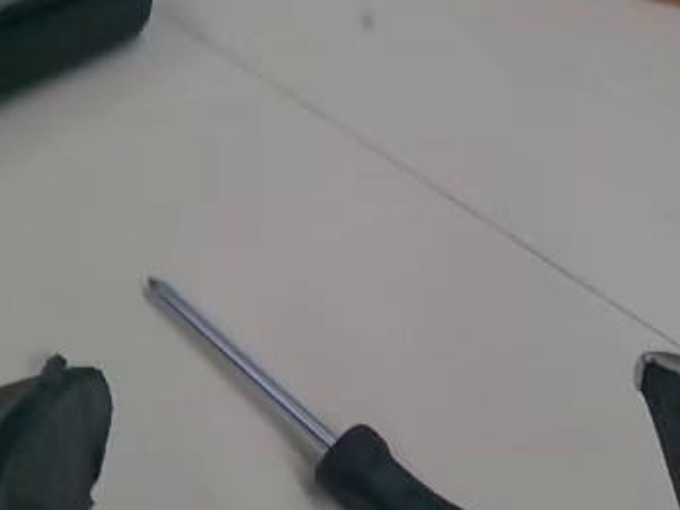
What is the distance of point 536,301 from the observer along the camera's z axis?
0.783ft

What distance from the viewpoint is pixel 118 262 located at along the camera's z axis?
8.28 inches

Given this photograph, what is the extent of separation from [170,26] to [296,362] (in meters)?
0.144

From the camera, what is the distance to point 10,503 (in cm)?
6.7

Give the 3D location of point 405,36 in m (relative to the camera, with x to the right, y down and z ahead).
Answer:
(0.026, -0.088, 0.317)

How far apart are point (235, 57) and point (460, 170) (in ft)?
0.295

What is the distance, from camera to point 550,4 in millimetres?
363

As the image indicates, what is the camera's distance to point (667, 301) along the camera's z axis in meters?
0.253

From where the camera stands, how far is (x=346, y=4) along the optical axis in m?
0.321

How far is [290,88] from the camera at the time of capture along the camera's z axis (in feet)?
0.909

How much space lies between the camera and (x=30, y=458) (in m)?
0.072

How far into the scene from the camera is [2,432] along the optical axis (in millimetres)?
69

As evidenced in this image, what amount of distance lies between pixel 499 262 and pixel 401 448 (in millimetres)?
80

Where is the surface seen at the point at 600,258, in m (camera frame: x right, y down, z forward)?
(0.087, 0.002, 0.259)

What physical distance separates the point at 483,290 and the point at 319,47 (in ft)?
0.393

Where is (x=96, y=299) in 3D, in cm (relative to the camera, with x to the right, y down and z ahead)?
(-6.5, 1.2, 20.1)

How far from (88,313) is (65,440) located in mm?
121

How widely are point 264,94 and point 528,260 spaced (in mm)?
107
